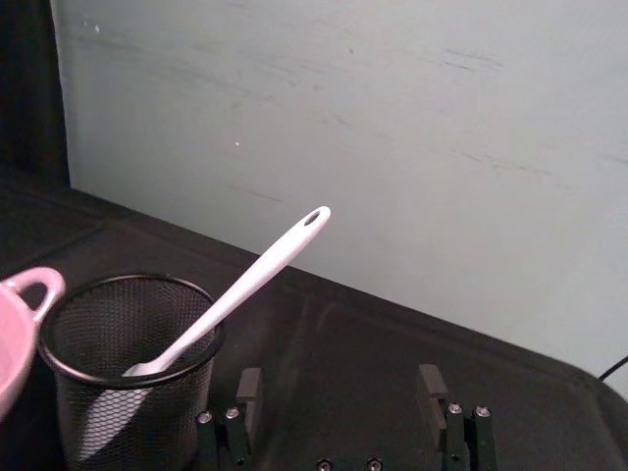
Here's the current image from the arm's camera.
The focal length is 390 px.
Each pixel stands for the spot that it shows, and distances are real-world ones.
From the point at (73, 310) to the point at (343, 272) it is 64.4cm.
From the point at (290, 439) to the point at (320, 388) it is 5.4cm.
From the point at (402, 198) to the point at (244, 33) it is 40.9cm.
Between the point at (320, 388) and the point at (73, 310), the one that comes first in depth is the point at (73, 310).
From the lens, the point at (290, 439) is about 27.8cm away.
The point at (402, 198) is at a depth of 71.9cm.
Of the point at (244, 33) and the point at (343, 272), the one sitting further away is the point at (343, 272).
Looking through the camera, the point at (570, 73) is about 57.4cm away.
